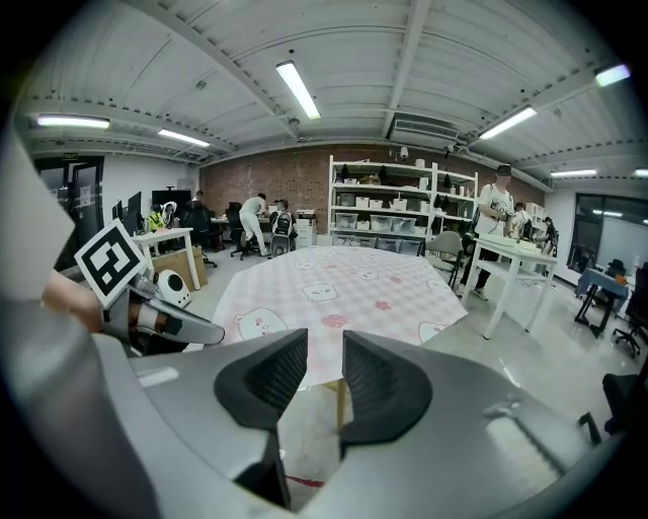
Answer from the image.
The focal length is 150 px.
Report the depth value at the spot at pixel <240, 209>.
3.02 m
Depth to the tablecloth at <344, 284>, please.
0.41 m
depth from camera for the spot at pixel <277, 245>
2.78 m
